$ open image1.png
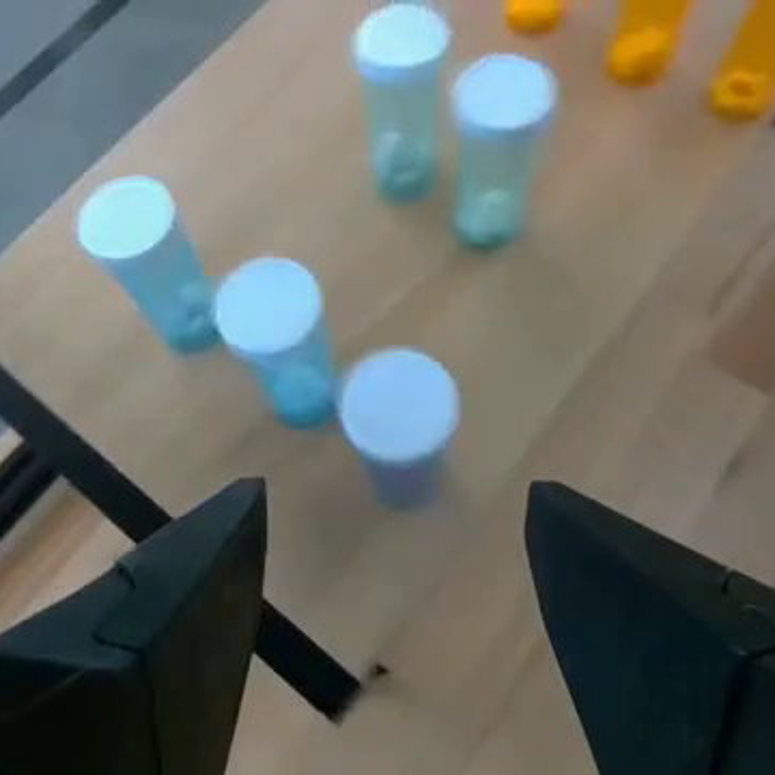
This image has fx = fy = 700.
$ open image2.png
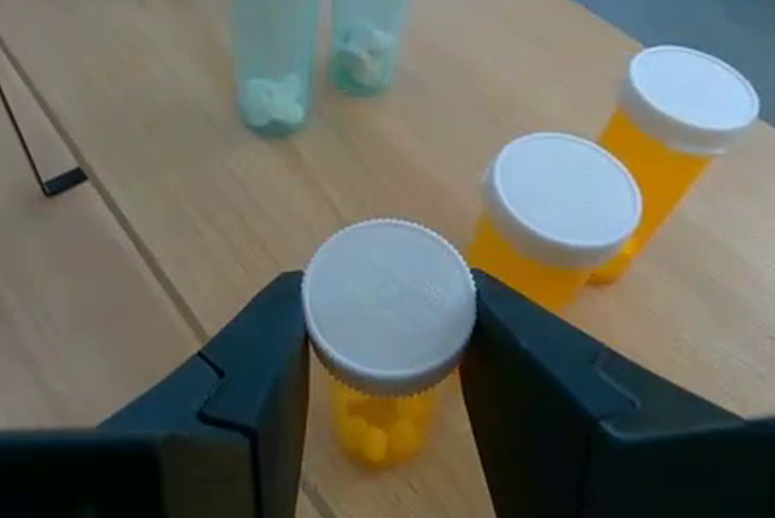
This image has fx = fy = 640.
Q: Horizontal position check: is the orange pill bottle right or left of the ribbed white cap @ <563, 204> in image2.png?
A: right
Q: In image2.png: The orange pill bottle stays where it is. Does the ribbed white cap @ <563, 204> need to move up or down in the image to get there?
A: up
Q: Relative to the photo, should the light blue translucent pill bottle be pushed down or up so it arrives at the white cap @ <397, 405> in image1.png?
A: down
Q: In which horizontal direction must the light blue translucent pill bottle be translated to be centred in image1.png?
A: right
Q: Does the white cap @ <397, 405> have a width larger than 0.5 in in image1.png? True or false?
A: true
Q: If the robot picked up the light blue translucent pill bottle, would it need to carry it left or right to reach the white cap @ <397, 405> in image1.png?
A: right
